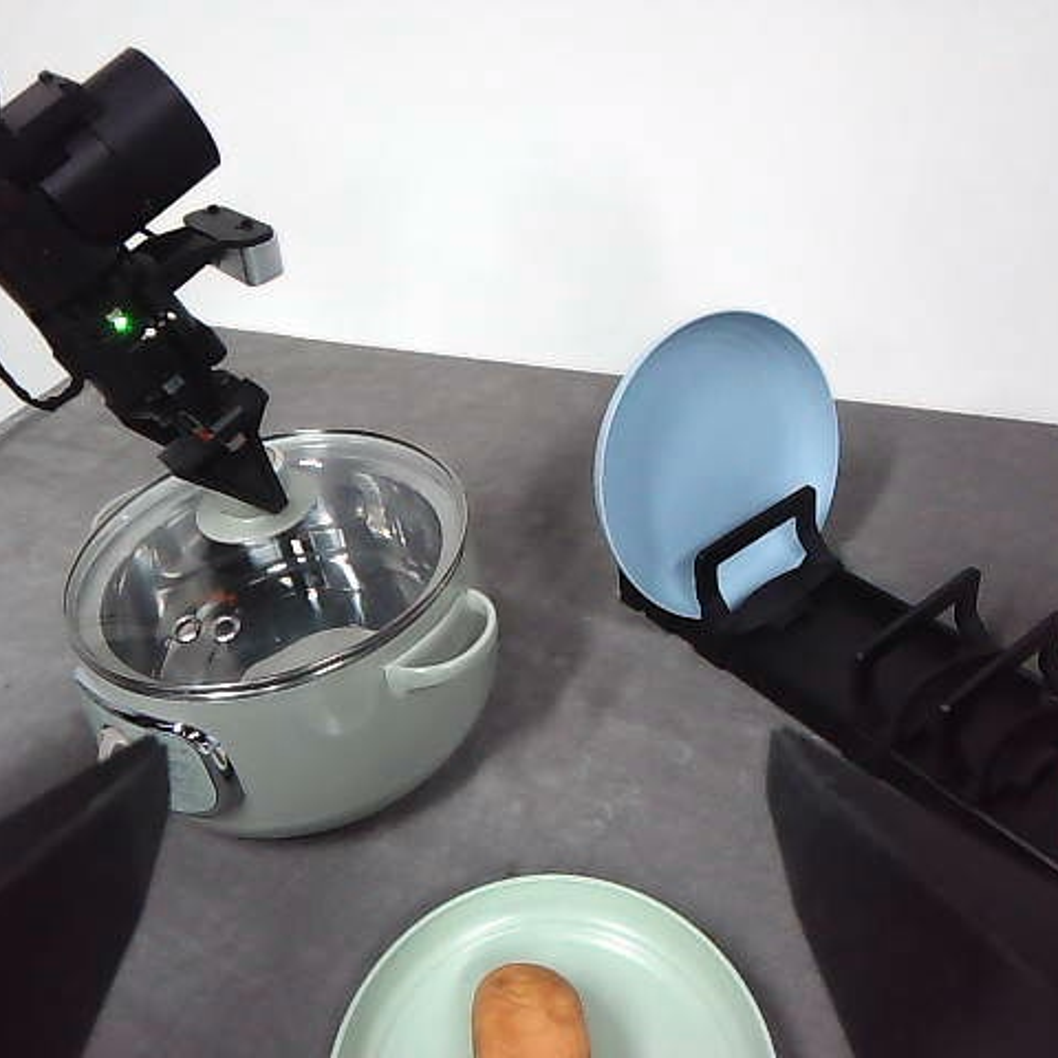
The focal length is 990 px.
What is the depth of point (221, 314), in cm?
117.5
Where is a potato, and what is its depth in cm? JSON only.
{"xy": [530, 1019], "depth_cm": 43.3}
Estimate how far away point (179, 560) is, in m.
0.640
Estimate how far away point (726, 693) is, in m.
0.632
